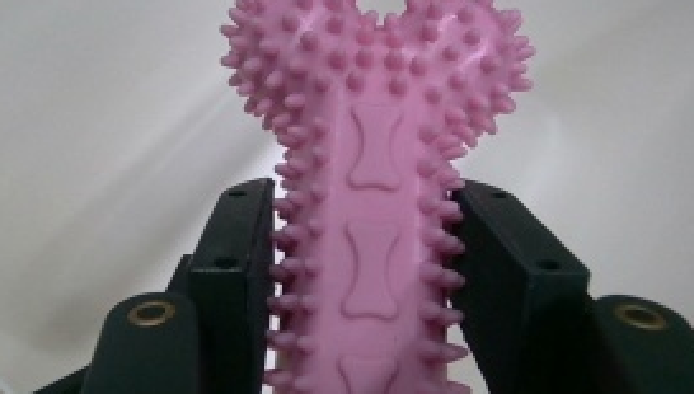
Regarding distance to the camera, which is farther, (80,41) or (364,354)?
(80,41)

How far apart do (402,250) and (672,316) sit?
0.04 metres

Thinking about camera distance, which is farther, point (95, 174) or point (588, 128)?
point (588, 128)

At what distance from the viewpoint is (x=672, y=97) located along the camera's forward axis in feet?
0.73

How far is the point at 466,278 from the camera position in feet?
0.30

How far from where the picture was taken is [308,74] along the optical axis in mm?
93

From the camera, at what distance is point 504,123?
0.942ft

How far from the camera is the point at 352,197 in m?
0.09

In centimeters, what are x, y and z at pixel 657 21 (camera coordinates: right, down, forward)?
(12.4, -7.0, 22.8)

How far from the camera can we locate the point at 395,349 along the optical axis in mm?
77

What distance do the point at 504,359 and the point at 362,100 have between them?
45mm

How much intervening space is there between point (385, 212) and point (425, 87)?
2.4 cm

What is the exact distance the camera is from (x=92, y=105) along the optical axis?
7.80 inches

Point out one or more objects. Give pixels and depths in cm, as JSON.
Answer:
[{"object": "pink spiky bone", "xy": [380, 143], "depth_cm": 8.8}]

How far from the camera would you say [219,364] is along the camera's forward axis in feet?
0.25

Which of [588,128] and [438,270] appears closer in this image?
[438,270]

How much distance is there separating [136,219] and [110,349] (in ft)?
0.61

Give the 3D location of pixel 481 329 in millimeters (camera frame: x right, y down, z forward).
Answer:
(21, 21, 87)
